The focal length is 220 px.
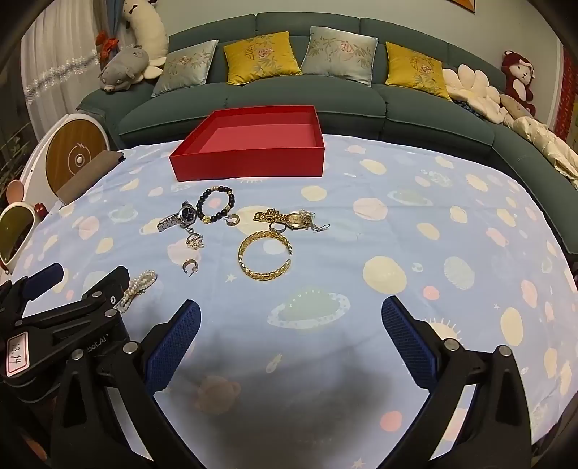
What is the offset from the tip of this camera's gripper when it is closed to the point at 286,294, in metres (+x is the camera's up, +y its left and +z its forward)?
(-0.020, 0.004, 0.073)

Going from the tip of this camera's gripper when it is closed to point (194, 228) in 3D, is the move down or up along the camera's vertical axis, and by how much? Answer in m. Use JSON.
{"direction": "up", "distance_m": 0.044}

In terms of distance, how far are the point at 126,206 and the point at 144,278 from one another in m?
0.181

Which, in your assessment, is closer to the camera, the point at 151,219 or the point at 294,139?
the point at 151,219

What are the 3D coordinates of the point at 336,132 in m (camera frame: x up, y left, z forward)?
(0.459, -0.214, 0.920)

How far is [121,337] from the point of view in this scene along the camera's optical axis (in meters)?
0.081

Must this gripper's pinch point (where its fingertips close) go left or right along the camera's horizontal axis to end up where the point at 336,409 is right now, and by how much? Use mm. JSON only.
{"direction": "right", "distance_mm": 35}

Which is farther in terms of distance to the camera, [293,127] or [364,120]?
[364,120]

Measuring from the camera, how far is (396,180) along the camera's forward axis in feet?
1.071

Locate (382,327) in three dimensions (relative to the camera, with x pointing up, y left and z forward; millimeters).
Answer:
(-83, -83, 174)

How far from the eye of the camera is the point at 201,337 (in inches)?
6.75

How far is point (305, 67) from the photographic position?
1037 millimetres

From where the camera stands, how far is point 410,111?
2.540 feet

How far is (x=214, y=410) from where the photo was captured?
12.6cm

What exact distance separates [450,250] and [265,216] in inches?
9.49

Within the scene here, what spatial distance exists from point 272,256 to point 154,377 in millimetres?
183

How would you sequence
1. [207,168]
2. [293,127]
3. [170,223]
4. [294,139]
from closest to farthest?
[170,223], [207,168], [294,139], [293,127]

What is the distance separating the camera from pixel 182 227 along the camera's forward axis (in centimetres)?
26.6

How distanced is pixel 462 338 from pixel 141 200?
47.8 cm

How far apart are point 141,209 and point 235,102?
0.778 m

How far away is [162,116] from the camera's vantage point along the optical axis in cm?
86.8

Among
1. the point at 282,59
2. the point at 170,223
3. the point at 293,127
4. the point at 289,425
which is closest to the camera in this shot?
the point at 289,425

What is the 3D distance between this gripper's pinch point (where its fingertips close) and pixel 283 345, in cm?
6.9

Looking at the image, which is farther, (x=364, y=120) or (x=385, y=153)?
(x=364, y=120)

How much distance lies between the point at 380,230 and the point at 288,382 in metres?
0.196

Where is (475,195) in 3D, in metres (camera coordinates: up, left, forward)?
(0.074, -0.355, 0.308)

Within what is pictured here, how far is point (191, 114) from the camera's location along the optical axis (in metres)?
0.863
